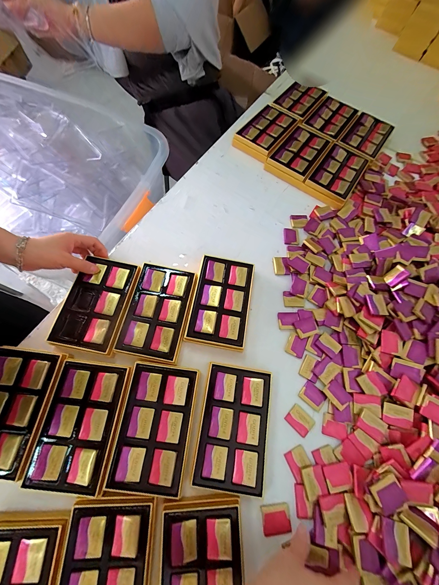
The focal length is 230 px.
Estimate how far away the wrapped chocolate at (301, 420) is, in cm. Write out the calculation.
Edge pixels: (289, 410), (310, 430)
Actual span ≈ 4.7 cm
Span in the image = √((310 − 289)² + (430 − 410)²) = 29 px
Distance from the camera = focal length × actual span / span in the image = 230 × 4.7 / 29 = 37.3 cm
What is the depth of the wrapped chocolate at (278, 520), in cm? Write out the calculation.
Edge pixels: (274, 504), (278, 536)
Actual span ≈ 4.5 cm
Span in the image = √((278 − 274)² + (536 − 504)²) = 32 px
Distance from the camera = focal length × actual span / span in the image = 230 × 4.5 / 32 = 32.3 cm
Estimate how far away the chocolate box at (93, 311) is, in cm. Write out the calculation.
Edge pixels: (109, 260), (77, 349)
Actual span ≈ 16.5 cm
Span in the image = √((109 − 77)² + (349 − 260)²) = 95 px
Distance from the camera = focal length × actual span / span in the image = 230 × 16.5 / 95 = 39.9 cm
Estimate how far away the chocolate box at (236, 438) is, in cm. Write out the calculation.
Edge pixels: (245, 369), (226, 492)
Actual span ≈ 19.0 cm
Span in the image = √((245 − 226)² + (492 − 369)²) = 124 px
Distance from the camera = focal length × actual span / span in the image = 230 × 19.0 / 124 = 35.2 cm
